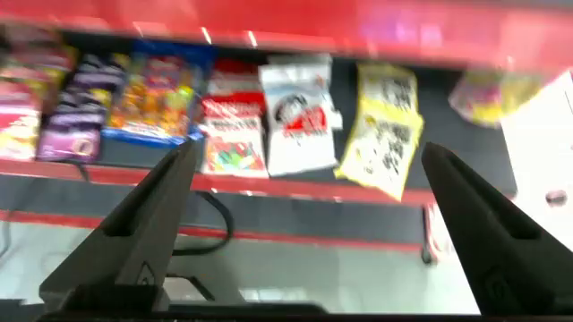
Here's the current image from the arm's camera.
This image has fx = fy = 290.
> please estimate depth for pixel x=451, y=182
10.4 cm
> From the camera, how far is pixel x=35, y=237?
97.3 cm
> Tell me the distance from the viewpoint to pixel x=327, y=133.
58.1 cm
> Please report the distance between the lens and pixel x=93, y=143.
57.1 cm
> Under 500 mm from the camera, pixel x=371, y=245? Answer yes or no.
no
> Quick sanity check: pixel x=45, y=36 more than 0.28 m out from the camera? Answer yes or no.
yes
